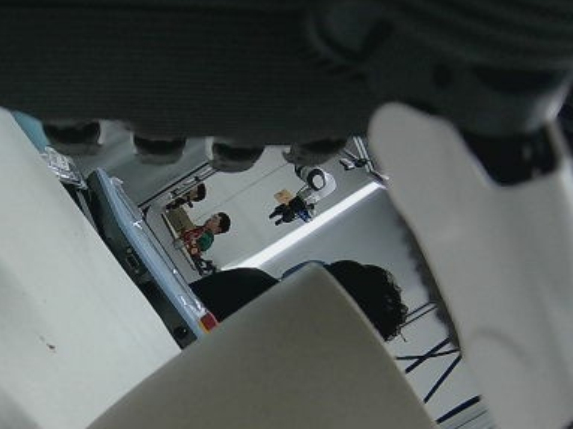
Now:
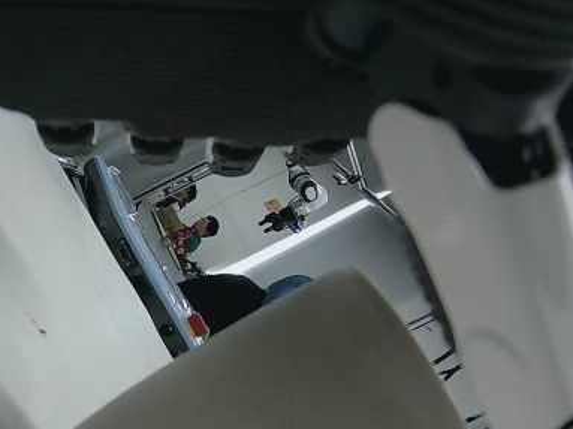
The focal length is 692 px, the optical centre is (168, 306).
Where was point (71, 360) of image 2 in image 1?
[81, 371]
